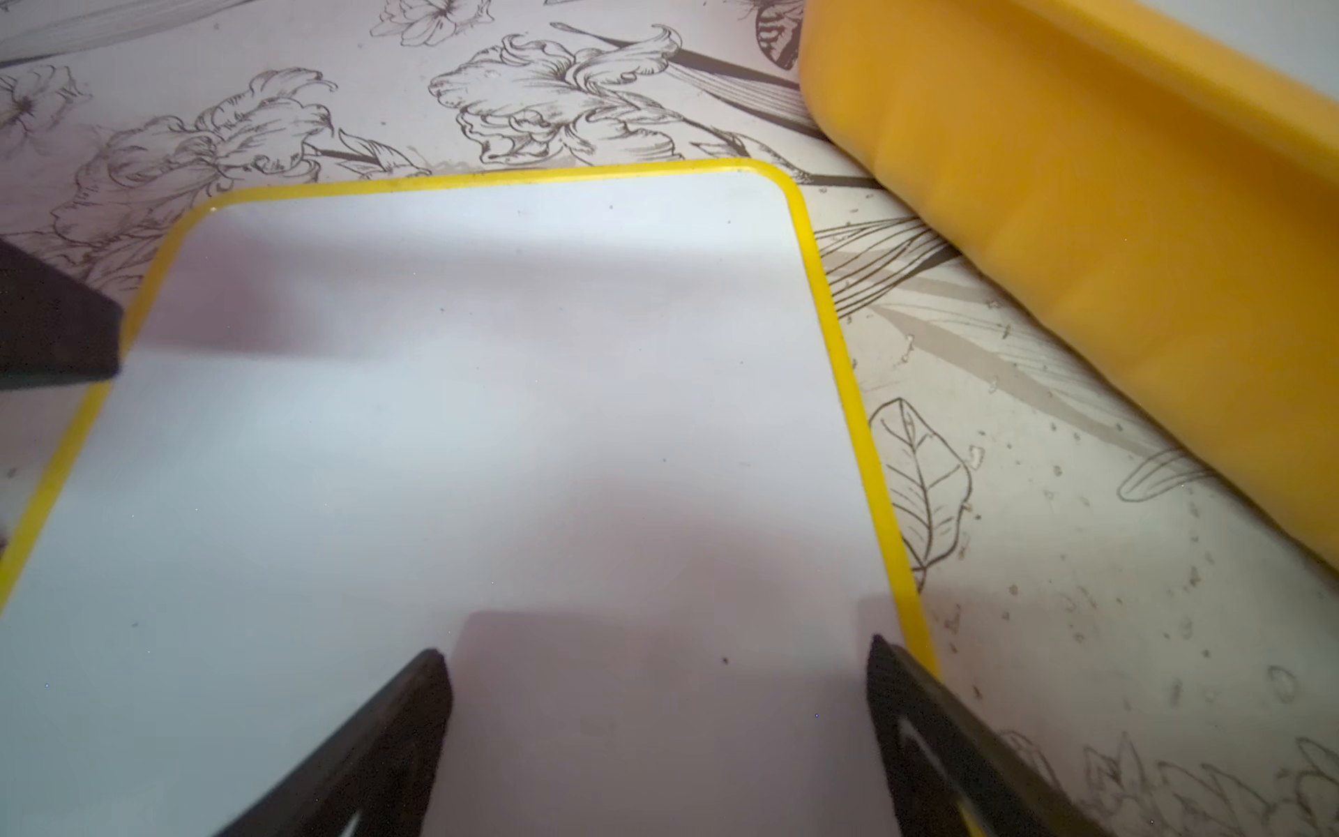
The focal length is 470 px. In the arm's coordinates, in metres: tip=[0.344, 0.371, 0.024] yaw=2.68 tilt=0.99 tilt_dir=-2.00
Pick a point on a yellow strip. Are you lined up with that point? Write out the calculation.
Yellow strip: at (490, 178)
Going straight down, the gripper lands at: (663, 680)
Error right in the image ~ -0.063 m
Error up in the image ~ 0.152 m
Image right, in the arm's axes = (cos(yaw), sin(yaw)) = (cos(2.68), sin(2.68)) = (-0.895, 0.445)
Image up, in the arm's axes = (-sin(yaw), cos(yaw)) = (-0.445, -0.895)
Move = error right * image right + error up * image up = -0.063 * (-0.895, 0.445) + 0.152 * (-0.445, -0.895) = (-0.011, -0.164) m
New position = tip + move = (0.344, 0.371) + (-0.011, -0.164) = (0.333, 0.207) m
Distance to move = sqrt((-0.011)**2 + (-0.164)**2) = 0.164 m
Lined up (within 0.02 m)? 0.164 >= 0.02, so no
